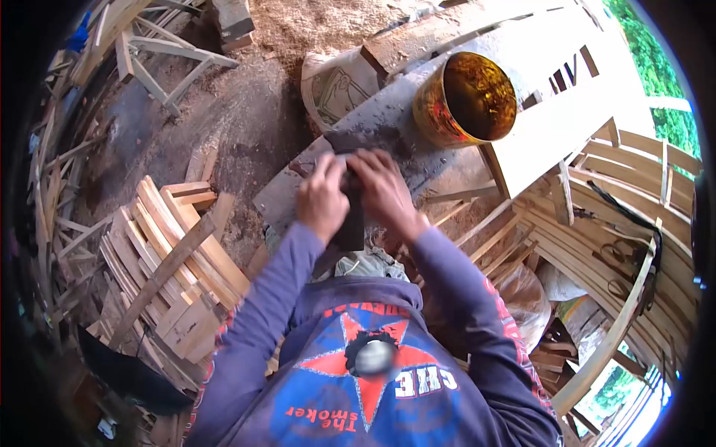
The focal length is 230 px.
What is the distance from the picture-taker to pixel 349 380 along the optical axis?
0.237 m

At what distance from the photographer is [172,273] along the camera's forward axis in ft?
2.204

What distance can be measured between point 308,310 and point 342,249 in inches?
5.80

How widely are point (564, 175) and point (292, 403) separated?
42.20 inches

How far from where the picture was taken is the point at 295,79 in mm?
1069

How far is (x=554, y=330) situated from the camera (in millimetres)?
1610

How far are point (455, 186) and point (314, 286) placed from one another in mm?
1194

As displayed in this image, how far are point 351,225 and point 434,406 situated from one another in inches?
13.35

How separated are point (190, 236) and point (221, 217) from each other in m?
0.581

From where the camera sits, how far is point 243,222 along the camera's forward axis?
4.097ft

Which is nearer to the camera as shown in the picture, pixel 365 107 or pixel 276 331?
pixel 276 331

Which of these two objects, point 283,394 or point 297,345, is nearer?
point 283,394

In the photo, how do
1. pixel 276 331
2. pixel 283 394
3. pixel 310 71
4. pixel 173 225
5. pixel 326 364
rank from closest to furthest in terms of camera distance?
pixel 283 394 → pixel 326 364 → pixel 276 331 → pixel 173 225 → pixel 310 71

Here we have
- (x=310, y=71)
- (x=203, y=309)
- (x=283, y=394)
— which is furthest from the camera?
(x=310, y=71)

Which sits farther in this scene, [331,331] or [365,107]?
[365,107]

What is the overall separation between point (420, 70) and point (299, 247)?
45.5cm

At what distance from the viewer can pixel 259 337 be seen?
289 millimetres

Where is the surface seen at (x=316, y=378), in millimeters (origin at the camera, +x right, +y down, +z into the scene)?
(-54, 186, 235)

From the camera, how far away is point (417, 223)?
0.362m

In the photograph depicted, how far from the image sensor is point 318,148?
0.436 meters

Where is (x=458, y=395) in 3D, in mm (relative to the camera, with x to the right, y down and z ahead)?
(108, 185, 185)

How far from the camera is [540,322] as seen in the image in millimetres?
1292

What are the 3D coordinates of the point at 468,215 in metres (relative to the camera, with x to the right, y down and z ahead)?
(0.736, -0.085, 1.439)
